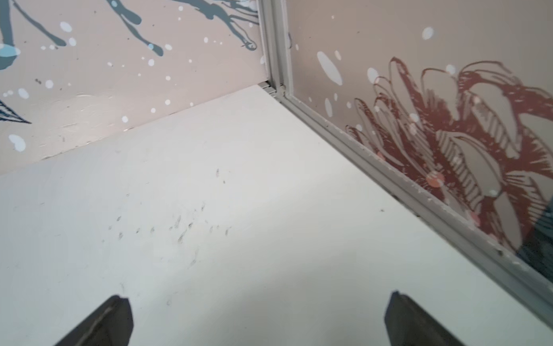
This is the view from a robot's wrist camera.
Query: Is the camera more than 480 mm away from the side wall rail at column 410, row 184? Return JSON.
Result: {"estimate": false}
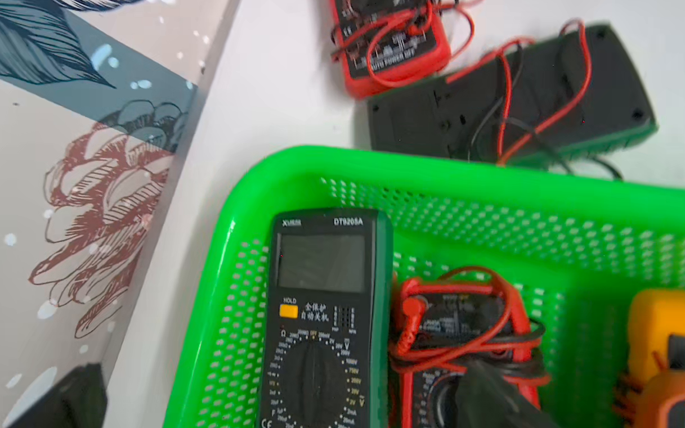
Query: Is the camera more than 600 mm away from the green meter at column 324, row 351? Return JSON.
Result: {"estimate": false}
